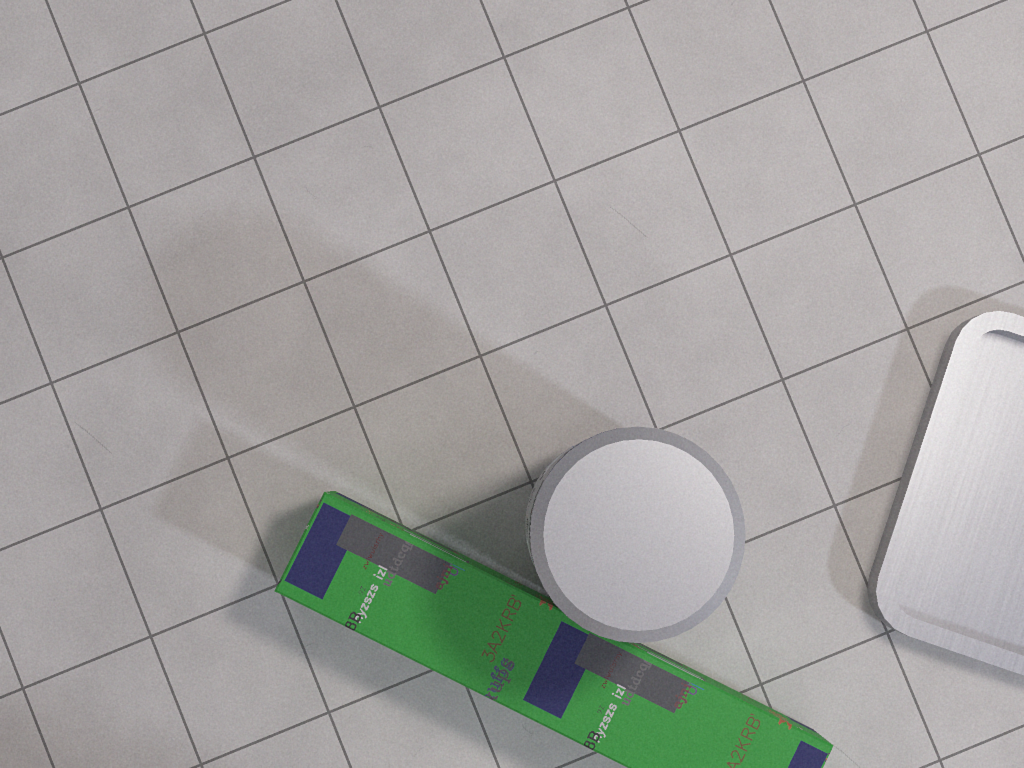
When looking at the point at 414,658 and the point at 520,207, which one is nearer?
the point at 414,658

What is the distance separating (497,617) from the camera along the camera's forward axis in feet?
2.025

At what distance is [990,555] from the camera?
660 millimetres

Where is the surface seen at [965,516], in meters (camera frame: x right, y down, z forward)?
(0.168, 0.049, 0.661)

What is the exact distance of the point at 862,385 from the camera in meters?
0.666

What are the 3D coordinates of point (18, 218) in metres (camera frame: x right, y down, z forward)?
(-0.185, -0.062, 0.668)

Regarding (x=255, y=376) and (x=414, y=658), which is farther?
(x=255, y=376)

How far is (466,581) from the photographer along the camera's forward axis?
2.027 ft

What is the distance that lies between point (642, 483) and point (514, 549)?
13.0cm

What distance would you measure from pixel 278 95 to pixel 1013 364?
0.293m

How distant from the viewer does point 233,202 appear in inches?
26.33

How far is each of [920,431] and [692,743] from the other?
5.72 inches

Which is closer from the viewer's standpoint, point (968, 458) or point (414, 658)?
point (414, 658)

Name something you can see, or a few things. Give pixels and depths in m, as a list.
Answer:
- can (635, 534): 0.541 m

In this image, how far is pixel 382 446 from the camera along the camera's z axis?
0.664 meters

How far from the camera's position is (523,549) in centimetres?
66.2

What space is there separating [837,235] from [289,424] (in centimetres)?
21.7

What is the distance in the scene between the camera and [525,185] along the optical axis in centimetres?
67.0
